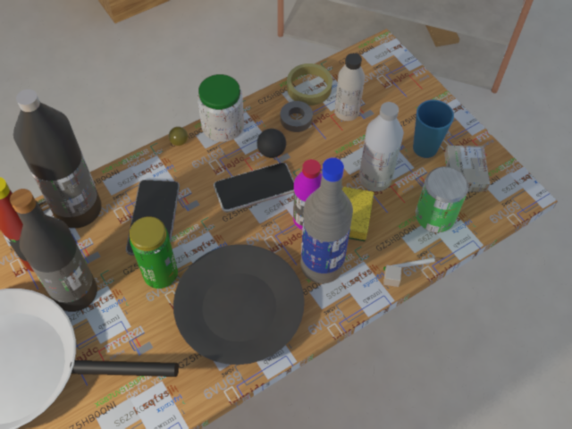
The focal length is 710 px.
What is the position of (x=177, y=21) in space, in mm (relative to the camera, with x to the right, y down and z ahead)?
(-396, -702, 2598)

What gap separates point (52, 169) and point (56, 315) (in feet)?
0.794

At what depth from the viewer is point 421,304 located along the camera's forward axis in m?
2.028

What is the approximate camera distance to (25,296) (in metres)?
1.183

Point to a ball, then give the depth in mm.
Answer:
(271,143), 1332 mm

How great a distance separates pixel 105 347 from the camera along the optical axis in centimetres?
117.7

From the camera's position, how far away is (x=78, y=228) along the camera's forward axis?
1293 mm

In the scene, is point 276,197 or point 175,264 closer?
point 175,264

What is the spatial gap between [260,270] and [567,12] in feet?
6.430

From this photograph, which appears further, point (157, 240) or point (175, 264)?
point (175, 264)

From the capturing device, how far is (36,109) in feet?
3.471

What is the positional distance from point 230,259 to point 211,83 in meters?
0.335

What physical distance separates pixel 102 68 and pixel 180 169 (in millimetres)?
1271

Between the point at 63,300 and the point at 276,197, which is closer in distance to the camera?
the point at 63,300

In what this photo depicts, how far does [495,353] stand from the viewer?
6.410 ft

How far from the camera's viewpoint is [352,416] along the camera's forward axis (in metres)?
1.861

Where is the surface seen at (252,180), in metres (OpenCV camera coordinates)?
(-0.063, -0.063, 1.340)

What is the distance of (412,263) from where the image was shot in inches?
49.36
